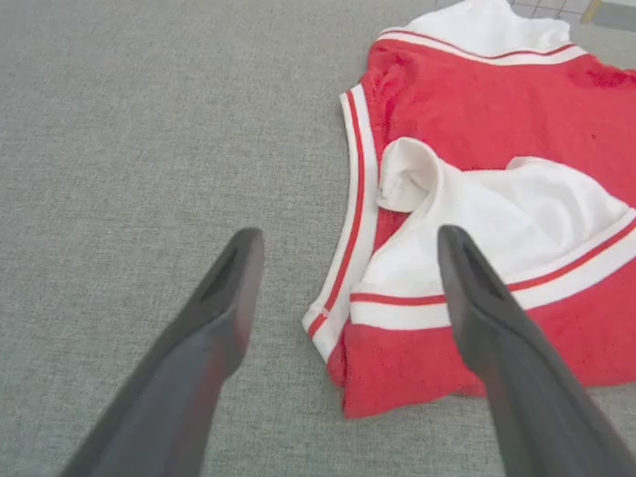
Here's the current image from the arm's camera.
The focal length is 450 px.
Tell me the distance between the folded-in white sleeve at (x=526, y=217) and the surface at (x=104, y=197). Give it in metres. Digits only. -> 0.212
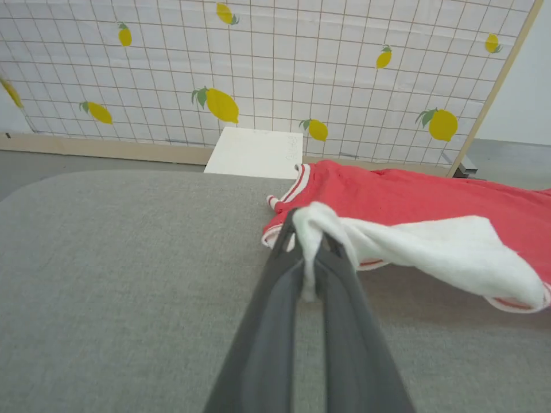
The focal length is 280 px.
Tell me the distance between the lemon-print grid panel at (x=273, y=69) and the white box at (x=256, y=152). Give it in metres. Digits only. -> 0.200
